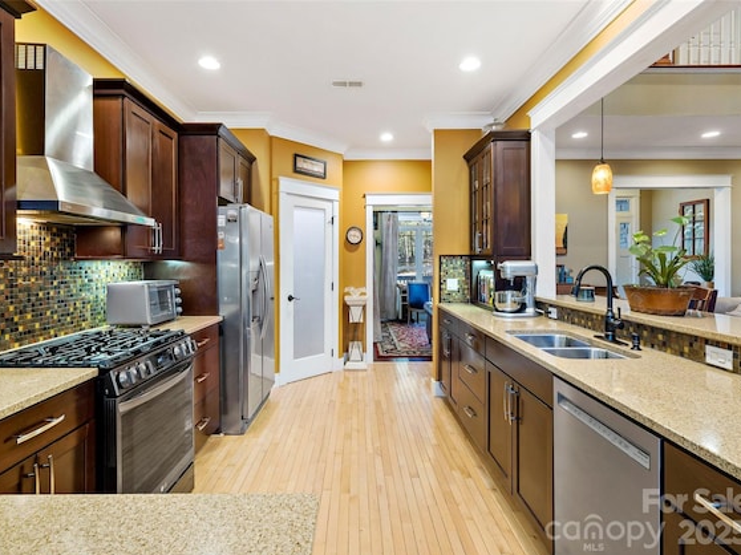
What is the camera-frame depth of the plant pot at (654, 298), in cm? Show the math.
Edges: (624, 292), (693, 294)
Real size across the view ≈ 35.5 cm
Size in pixels = √((693 − 624)² + (294 − 292)²) = 69 px
Focal length ≈ 400 px
Distance from the camera = focal length × real size / size in pixels = 400 × 35.5 / 69 = 205.8 cm
